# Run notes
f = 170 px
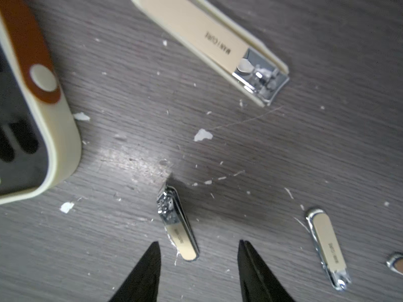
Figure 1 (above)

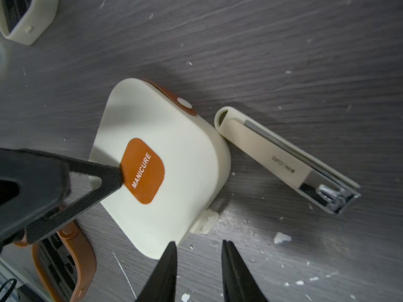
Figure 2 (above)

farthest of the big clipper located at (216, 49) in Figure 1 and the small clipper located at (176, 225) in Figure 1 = The small clipper
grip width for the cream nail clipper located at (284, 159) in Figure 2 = 2.2 centimeters
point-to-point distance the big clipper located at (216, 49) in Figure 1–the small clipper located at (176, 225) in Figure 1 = 10.0 centimeters
